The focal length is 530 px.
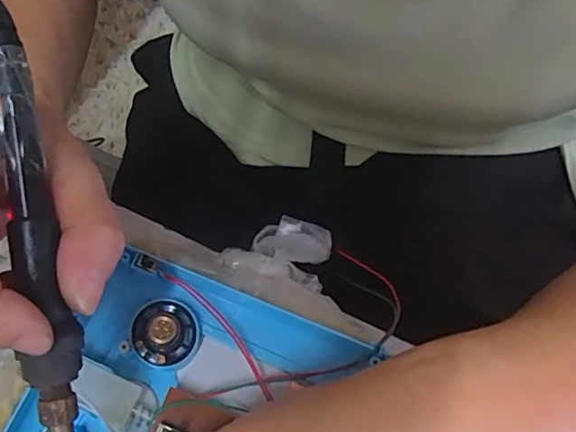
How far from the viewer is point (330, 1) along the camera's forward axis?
232 millimetres

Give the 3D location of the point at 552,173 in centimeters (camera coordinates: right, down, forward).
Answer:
(17.6, -3.0, 42.1)

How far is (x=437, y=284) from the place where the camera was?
413mm

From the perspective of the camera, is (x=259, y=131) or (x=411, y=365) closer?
(x=411, y=365)

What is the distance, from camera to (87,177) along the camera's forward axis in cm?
17.9

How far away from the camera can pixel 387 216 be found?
396 millimetres

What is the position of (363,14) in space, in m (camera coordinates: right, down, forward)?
(0.029, -0.084, 0.233)

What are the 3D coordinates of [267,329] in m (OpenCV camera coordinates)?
(-0.011, 0.051, 0.242)

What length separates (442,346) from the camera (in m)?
0.186

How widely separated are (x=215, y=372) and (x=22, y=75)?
0.483ft

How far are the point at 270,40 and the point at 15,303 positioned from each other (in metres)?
0.180

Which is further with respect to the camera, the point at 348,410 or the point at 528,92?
the point at 528,92

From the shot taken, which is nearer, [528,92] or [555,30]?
[555,30]

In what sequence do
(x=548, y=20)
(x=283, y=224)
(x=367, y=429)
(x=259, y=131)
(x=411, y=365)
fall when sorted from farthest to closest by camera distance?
1. (x=259, y=131)
2. (x=283, y=224)
3. (x=548, y=20)
4. (x=411, y=365)
5. (x=367, y=429)

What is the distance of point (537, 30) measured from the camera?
0.742ft

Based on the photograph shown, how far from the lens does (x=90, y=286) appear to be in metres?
0.164

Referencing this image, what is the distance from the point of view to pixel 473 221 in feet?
1.360

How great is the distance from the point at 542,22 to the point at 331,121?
148 mm

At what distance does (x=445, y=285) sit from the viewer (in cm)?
41.4

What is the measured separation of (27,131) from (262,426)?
0.121 metres

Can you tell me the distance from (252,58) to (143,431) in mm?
193

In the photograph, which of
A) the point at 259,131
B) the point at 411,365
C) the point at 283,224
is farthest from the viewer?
the point at 259,131

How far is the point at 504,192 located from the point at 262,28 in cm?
23.6
